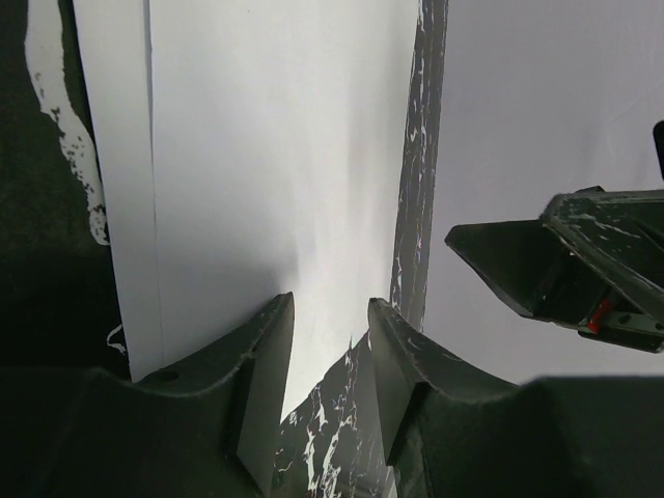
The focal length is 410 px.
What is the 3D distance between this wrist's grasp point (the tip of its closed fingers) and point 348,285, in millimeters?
63

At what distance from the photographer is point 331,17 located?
14.5 cm

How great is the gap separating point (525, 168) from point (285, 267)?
0.342 metres

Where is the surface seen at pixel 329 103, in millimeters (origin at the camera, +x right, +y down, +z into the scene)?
(-2, -57, 155)

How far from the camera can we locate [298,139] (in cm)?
13.8

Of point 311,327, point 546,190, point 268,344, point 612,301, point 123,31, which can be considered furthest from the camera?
point 546,190

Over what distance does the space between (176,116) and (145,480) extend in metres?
0.072

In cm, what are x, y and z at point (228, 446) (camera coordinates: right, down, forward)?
(-1.8, 3.3, 6.8)

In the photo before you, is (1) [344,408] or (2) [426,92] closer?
(1) [344,408]

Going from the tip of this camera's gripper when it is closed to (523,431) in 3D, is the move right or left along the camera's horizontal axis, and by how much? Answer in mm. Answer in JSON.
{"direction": "right", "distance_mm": 21}

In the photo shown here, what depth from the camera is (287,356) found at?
15.2 cm

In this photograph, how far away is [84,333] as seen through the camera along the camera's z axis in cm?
7.8

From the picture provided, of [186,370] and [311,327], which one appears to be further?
[311,327]

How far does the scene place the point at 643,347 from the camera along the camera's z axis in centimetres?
19.4

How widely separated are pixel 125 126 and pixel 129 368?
0.052 metres

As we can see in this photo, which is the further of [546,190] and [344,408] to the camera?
[546,190]

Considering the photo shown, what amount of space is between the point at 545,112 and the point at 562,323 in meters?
0.233

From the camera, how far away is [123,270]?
8.3cm

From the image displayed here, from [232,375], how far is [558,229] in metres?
0.135

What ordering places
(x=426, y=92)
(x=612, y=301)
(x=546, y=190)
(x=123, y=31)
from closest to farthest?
1. (x=123, y=31)
2. (x=612, y=301)
3. (x=426, y=92)
4. (x=546, y=190)

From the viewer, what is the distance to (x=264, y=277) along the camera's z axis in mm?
133

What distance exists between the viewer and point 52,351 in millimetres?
72

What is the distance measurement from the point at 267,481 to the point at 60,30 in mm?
113

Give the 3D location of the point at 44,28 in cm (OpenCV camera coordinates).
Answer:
(-4.5, -3.5, 6.3)

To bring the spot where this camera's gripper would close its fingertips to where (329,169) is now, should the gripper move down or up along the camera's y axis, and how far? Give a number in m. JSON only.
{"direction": "up", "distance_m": 0.053}

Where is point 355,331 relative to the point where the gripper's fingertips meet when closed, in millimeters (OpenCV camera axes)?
(15, 27, 88)

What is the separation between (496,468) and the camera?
0.046 metres
